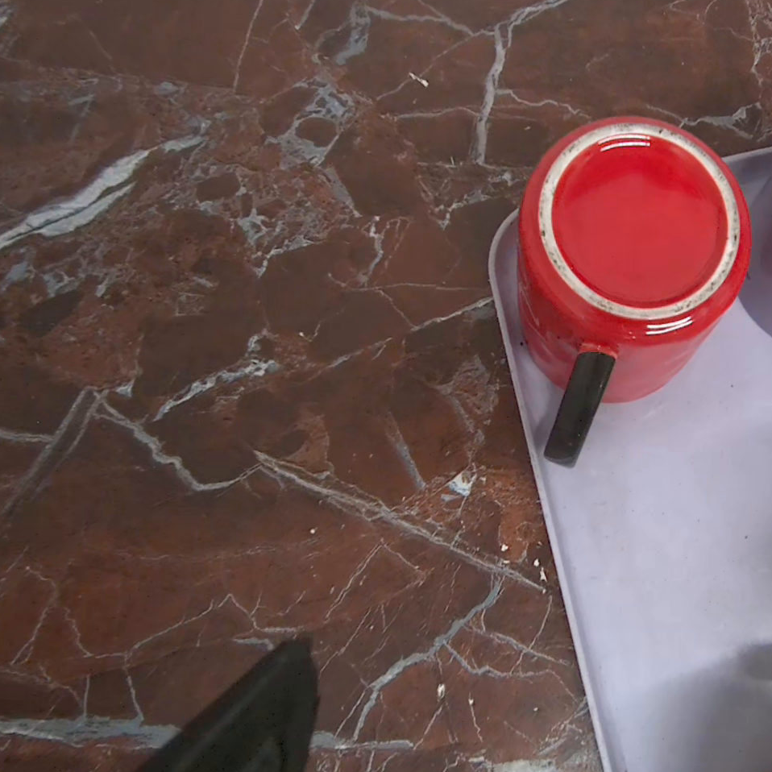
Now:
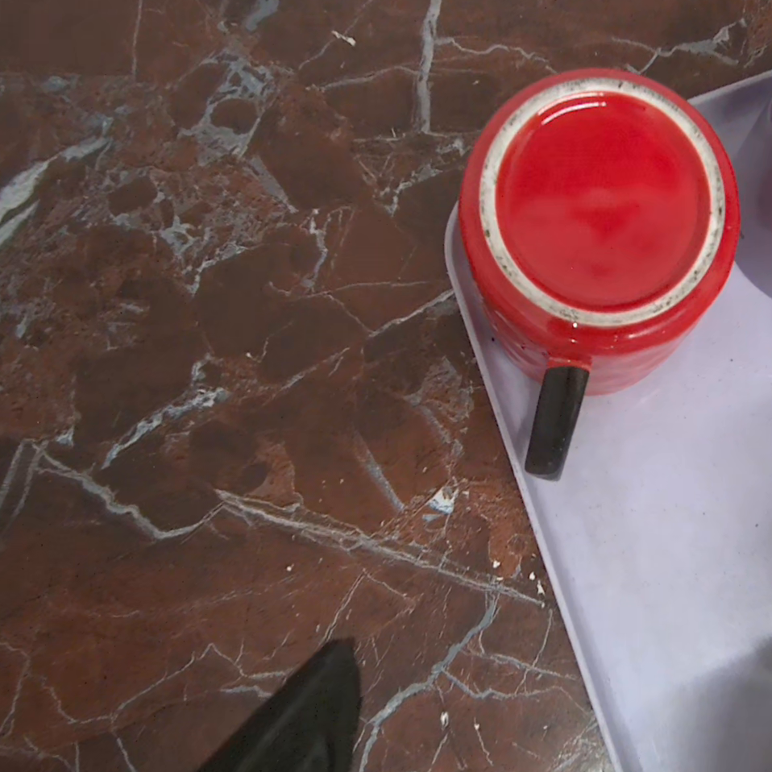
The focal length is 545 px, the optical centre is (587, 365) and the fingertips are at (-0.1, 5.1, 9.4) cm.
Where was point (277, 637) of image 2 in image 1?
[293, 595]
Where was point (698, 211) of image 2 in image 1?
[717, 236]
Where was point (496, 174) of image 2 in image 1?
[555, 187]
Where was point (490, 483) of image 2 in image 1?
[506, 472]
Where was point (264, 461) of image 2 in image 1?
[303, 430]
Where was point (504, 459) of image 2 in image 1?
[521, 451]
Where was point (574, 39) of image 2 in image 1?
[614, 102]
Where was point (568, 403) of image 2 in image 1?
[592, 388]
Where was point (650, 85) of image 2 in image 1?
[684, 135]
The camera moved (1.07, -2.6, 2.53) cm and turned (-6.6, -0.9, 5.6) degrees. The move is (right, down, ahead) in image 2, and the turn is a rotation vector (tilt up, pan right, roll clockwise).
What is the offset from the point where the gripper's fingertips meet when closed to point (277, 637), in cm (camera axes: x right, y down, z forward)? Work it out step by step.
In image 1: (293, 595)
Lens distortion: small
Without the rotation = (293, 595) rotated by (6.6, 0.9, -5.6) degrees = (336, 548)
Shift in y = 548 - 637 = -89 px
Pixels from centre = 548 - 365 = 183 px
Depth = (focal length * move down - pixels from centre * move ahead) / shift = (545 * (-2.6) - 183 * 2.53) / (-89) = (-1417 - 462.99) / (-89) = -1879.99 / (-89) = 21.1 cm
Right of the camera: about -12.1 cm
Down from the camera: about 9.9 cm
From the fingertips = (right, down, depth) - fingertips = (-12.1, 9.9, 21.1) - (-0.1, 5.1, 9.4) = (-12.0, 4.8, 11.7) cm
If I closed now, would that point be between the fingertips? no
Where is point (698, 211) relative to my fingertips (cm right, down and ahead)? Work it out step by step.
In image 1: (717, 236)
Lens distortion: small
Without the rotation = (717, 236) rotated by (6.6, 0.9, -5.6) degrees = (714, 154)
Shift in y = 154 - 211 = -57 px
Pixels from centre = 154 - 365 = -211 px
Depth = (focal length * move down - pixels from centre * move ahead) / shift = (545 * (-2.6) - (-211) * 2.53) / (-57) = (-1417 - (-533.83)) / (-57) = -883.17 / (-57) = 15.5 cm
Right of the camera: about 3.1 cm
Down from the camera: about -4.1 cm
From the fingertips = (right, down, depth) - fingertips = (3.1, -4.1, 15.5) - (-0.1, 5.1, 9.4) = (3.2, -9.2, 6.1) cm
If I closed now, would that point be between the fingertips? no
